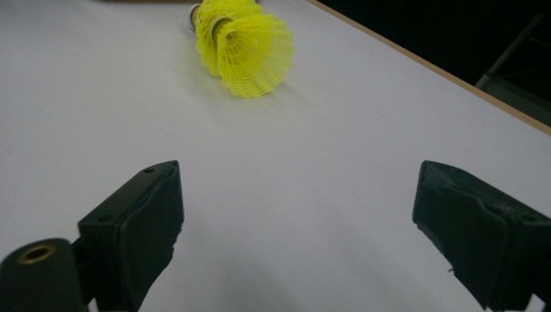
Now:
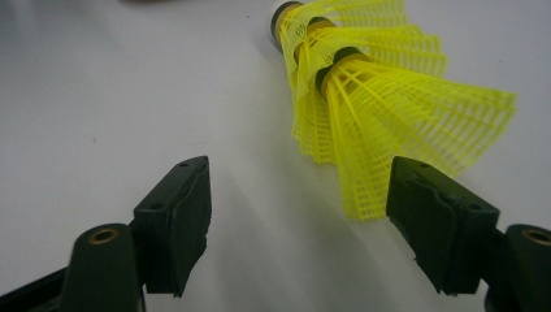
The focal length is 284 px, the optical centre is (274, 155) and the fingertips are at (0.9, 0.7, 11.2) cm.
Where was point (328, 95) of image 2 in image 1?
[218, 38]
